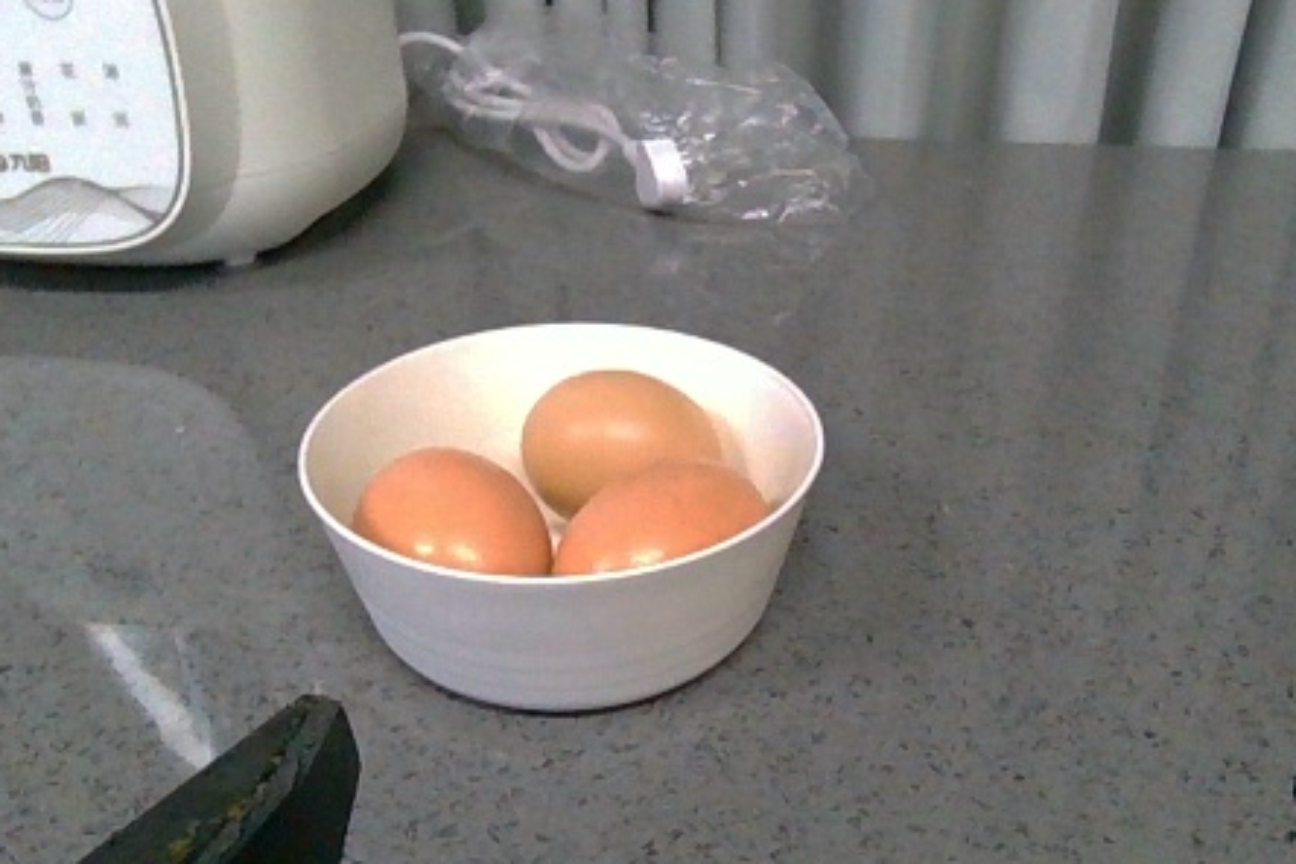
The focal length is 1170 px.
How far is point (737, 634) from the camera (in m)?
0.261
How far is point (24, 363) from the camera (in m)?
0.398
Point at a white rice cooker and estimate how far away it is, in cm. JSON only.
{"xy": [89, 27], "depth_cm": 38.7}
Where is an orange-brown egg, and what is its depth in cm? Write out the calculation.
Pixel: (453, 509)
Endpoints: (365, 490), (545, 526)
Size in the image = √((545 - 365)² + (526 - 490)²) = 184 px
Physical size ≈ 4.1 cm
Depth = focal length × physical size / size in the image = 1170 × 4.1 / 184 = 26.1 cm
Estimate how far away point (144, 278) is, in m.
0.465
